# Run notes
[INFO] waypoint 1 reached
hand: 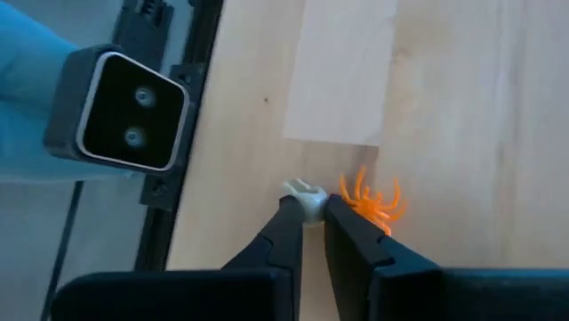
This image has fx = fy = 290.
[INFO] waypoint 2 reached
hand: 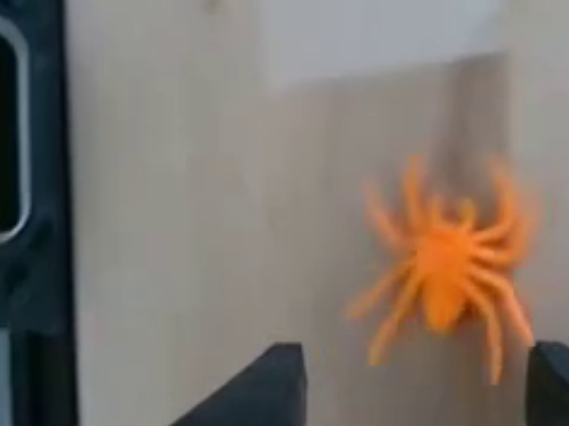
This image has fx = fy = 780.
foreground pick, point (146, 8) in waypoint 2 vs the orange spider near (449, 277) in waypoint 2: the orange spider near (449, 277) in waypoint 2
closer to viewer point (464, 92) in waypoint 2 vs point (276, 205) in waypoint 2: point (464, 92) in waypoint 2
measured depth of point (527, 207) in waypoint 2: 11.1 centimeters
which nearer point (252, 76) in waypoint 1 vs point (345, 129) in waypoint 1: point (345, 129) in waypoint 1
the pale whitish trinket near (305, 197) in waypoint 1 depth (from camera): 10.5 centimeters
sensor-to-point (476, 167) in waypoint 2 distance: 11.6 centimeters
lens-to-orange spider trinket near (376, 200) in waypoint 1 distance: 10.8 centimeters
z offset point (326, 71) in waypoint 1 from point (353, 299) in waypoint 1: 5.6 centimeters
